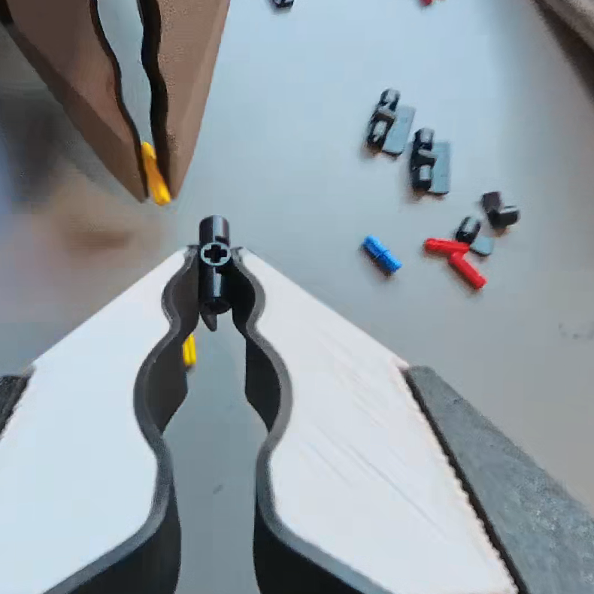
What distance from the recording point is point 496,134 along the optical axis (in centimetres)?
26.3

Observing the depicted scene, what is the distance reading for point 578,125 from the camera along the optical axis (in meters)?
0.28

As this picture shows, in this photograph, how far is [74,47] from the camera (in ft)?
0.51

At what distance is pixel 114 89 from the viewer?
0.544 feet

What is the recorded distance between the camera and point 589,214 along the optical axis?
260 millimetres

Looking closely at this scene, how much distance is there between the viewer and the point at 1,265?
0.18 meters

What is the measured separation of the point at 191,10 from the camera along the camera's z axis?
163 mm
